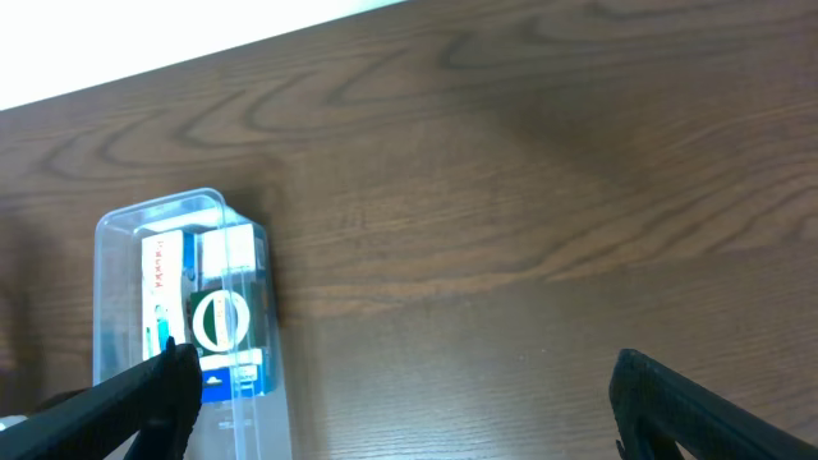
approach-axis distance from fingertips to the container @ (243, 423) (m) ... 0.201
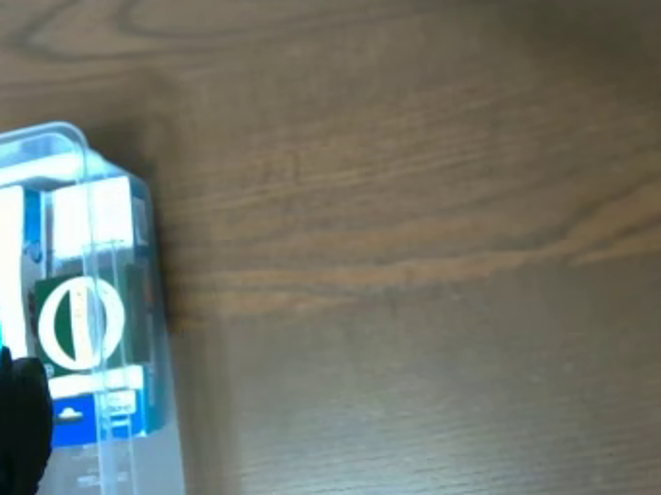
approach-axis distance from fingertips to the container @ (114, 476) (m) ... 0.201
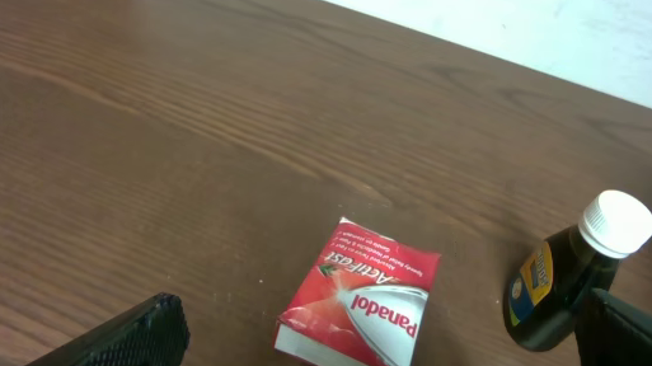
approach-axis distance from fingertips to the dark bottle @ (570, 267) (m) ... 0.106
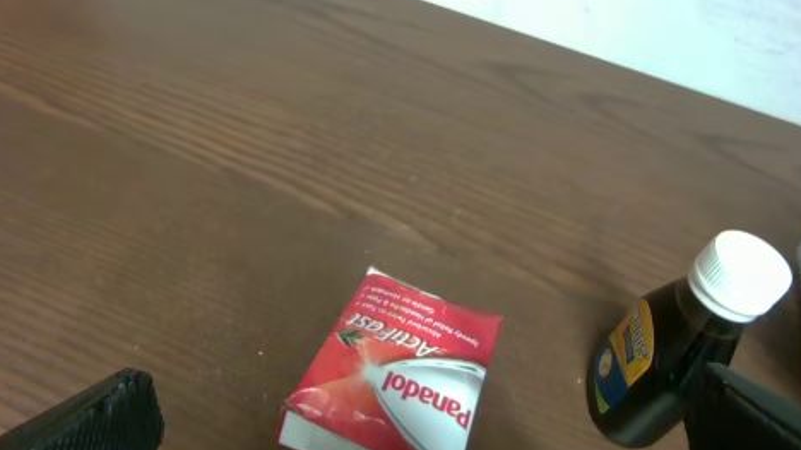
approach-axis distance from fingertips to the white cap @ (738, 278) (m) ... 0.099
